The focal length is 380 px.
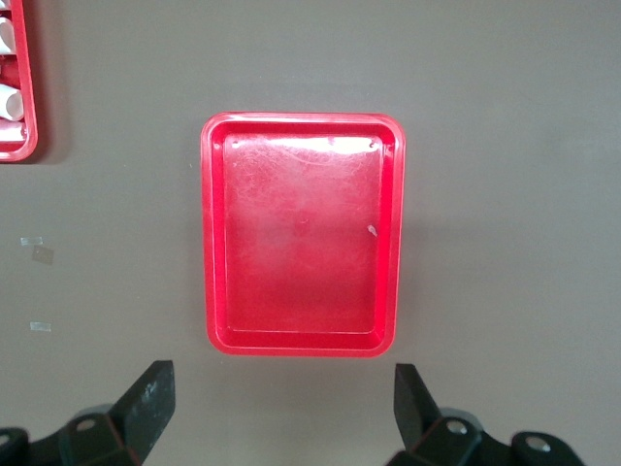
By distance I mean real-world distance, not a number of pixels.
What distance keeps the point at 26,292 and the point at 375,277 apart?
517 millimetres

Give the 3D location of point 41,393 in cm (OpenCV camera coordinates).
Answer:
(-42.4, 24.8, 58.1)

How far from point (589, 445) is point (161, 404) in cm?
71.0

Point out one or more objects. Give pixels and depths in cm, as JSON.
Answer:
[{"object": "tray", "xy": [303, 244], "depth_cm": 53.3}]

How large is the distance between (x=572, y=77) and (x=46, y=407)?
0.906 metres

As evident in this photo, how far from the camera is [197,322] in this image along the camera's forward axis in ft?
1.829

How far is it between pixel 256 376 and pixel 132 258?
0.254m

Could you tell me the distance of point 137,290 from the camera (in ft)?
1.809

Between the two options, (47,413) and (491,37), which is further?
(47,413)

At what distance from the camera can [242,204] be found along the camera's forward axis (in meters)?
0.525

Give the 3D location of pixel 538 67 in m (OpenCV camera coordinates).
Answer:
(0.297, -0.221, 0.490)

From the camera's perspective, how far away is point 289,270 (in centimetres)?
54.0

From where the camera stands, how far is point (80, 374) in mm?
575

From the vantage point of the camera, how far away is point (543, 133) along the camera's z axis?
0.504 meters

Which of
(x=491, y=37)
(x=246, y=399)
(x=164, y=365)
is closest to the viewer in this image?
(x=164, y=365)

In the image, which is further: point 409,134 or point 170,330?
point 170,330

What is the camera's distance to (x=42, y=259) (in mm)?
546

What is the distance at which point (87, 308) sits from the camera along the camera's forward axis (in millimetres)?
557
